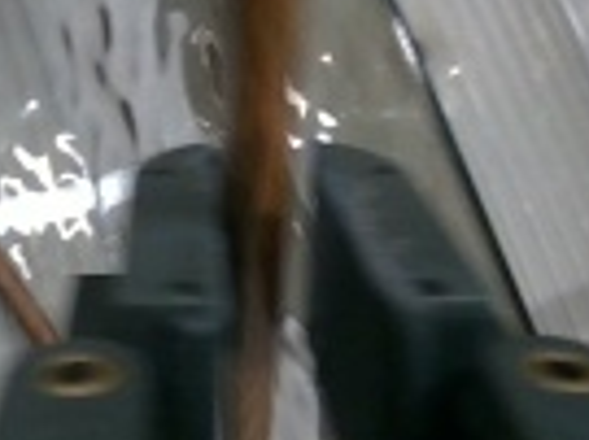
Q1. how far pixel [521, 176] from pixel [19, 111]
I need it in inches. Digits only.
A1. 6.1

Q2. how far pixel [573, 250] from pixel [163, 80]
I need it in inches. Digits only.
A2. 6.4

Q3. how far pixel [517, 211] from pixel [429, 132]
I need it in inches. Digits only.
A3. 4.6

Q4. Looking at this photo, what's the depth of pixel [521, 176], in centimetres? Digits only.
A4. 29.7

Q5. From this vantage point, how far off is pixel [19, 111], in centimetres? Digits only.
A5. 21.7

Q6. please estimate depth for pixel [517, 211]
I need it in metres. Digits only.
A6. 0.291

